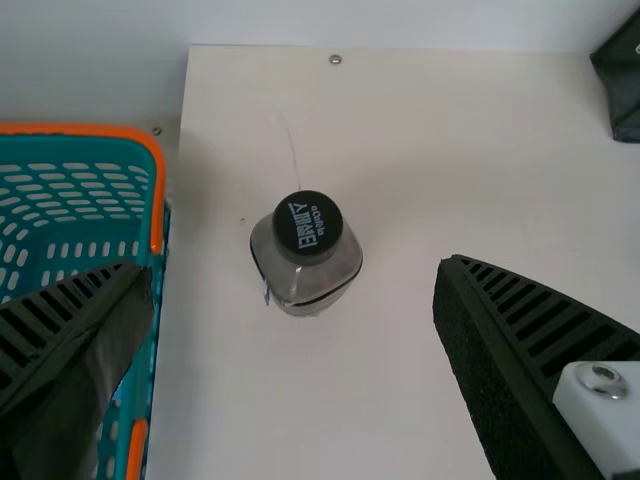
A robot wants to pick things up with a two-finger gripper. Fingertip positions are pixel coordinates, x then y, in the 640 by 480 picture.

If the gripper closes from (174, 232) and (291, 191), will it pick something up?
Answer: No

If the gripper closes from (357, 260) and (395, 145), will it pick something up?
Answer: No

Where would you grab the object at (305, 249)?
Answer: [[243, 258], [367, 228]]

